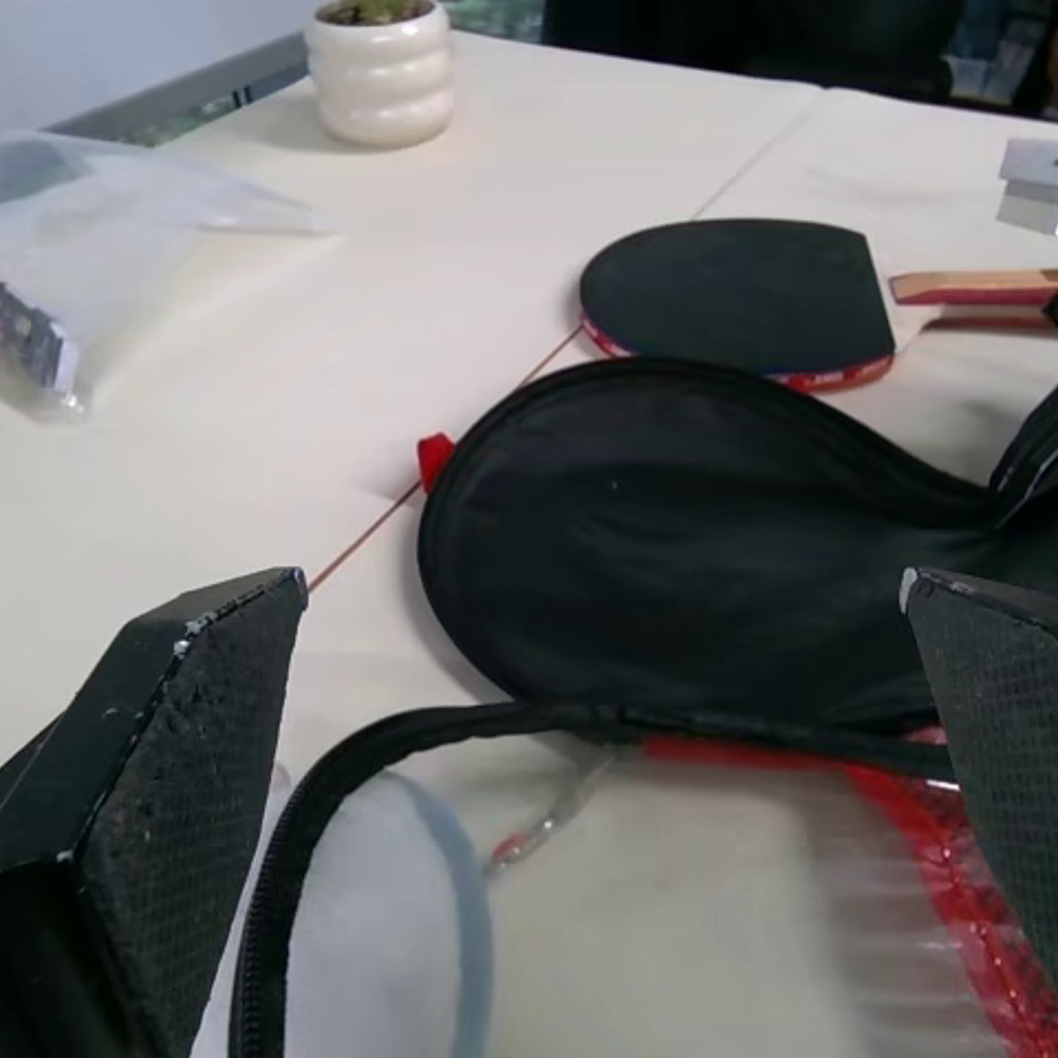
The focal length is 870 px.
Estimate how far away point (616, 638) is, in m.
0.268
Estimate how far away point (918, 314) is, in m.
0.400
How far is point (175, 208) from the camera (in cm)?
46.2
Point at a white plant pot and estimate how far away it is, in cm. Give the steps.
Pixel: (375, 73)
Edges: (309, 74), (452, 74)
Size in the image = 452 - 309 = 143 px
Actual size ~ 9.3 cm
Depth = focal length * actual size / size in the image = 870 * 9.3 / 143 = 56.6 cm
